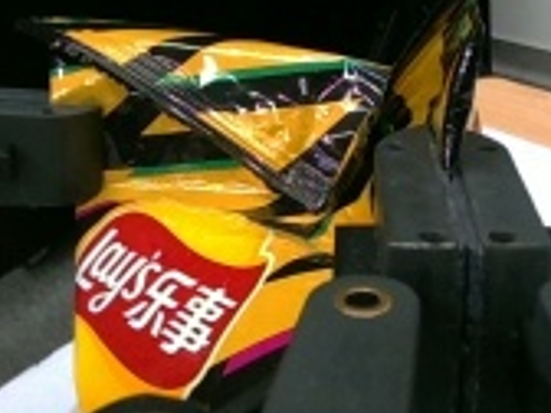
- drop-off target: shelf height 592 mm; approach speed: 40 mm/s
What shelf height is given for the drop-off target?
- 592 mm
- I want to know how far the point at (237, 116) is from the camera.
- The depth is 17.3 centimeters.
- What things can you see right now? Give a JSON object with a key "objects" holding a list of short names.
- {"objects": ["yellow chip bag", "black gripper parts"]}
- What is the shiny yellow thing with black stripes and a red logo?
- A bag of Lay's chips
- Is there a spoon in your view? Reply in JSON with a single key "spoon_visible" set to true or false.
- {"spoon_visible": false}
